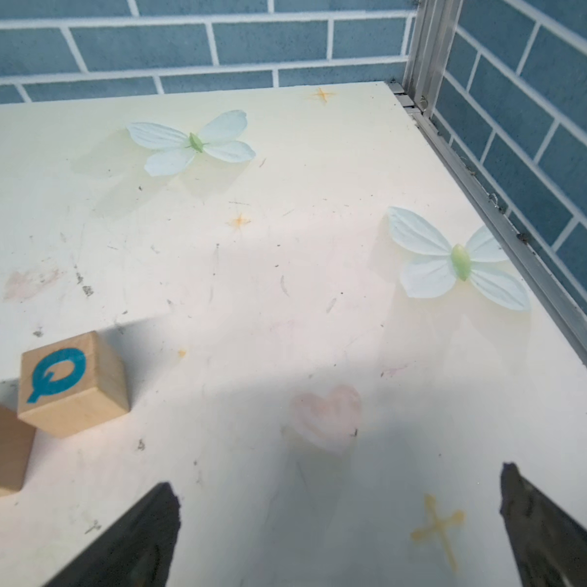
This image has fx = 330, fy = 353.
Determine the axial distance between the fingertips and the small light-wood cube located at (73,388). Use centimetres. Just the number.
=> 4.5
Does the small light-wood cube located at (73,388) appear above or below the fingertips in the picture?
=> above
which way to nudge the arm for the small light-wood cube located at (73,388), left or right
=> left
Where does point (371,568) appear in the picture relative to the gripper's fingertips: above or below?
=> below
